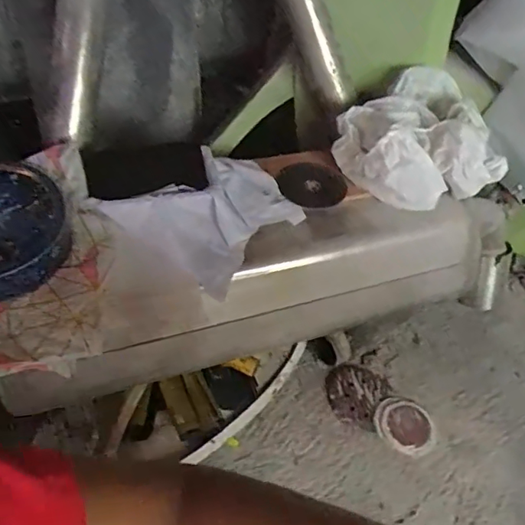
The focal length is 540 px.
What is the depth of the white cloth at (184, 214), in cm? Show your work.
Opposite edges: (91, 199), (221, 300)
True size ~ 23.7 cm
Size in pixels = sqrt((221 - 91)**2 + (300 - 199)**2) = 165 px
Depth = focal length * true size / size in pixels = 540 * 23.7 / 165 = 77.6 cm
